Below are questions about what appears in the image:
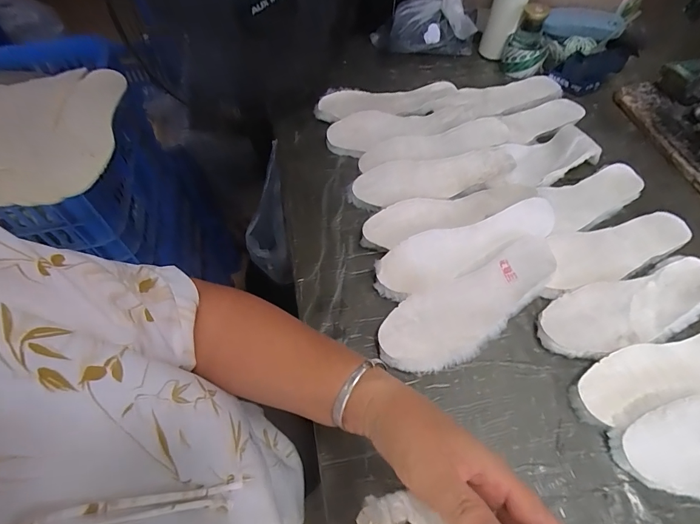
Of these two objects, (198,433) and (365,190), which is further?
(365,190)

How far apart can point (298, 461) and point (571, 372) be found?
345 millimetres

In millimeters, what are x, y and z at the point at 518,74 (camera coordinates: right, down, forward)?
(350, -390, 816)

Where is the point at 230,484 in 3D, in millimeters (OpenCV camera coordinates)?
(-87, 163, 287)

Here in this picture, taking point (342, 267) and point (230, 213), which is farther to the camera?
point (230, 213)

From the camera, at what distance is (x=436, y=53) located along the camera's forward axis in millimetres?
872

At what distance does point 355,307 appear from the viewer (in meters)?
0.529

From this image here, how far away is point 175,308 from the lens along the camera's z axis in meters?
0.315

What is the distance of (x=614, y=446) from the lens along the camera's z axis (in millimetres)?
419

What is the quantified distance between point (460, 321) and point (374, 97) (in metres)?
0.490

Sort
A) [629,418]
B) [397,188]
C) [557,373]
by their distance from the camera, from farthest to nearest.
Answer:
1. [397,188]
2. [557,373]
3. [629,418]

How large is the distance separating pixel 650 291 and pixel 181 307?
1.876ft

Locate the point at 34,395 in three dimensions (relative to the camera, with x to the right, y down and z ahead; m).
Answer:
(-0.161, 0.068, 0.200)

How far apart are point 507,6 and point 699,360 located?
0.720 meters

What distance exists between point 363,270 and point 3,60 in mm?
897

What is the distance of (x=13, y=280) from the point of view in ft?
0.688

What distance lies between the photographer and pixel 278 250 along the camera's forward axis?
85.7cm

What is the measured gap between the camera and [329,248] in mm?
578

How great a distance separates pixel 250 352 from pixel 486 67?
82.7 cm

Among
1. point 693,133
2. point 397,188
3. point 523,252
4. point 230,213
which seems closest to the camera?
point 523,252

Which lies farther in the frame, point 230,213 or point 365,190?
point 230,213

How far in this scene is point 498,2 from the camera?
798mm

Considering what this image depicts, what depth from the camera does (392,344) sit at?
480mm
